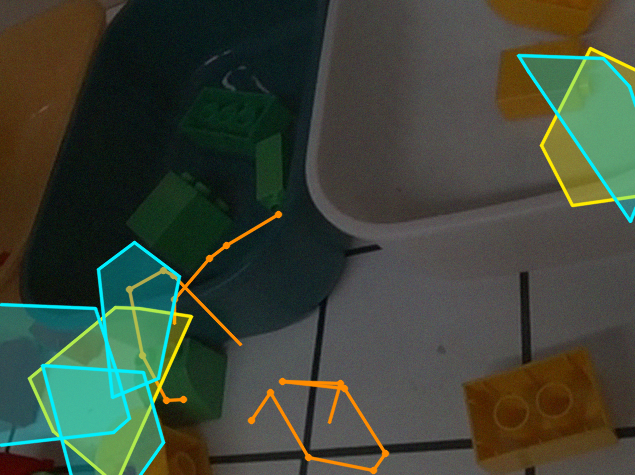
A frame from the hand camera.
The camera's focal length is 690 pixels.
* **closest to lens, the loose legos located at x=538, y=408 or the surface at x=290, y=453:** loose legos located at x=538, y=408
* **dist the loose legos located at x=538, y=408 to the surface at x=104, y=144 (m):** 0.300
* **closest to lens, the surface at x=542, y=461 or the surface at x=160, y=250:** surface at x=542, y=461
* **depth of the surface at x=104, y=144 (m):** 0.423
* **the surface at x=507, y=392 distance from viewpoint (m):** 0.242
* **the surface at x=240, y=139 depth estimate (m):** 0.394
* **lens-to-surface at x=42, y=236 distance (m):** 0.370
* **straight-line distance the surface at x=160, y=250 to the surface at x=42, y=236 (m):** 0.058
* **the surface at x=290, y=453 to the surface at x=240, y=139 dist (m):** 0.179
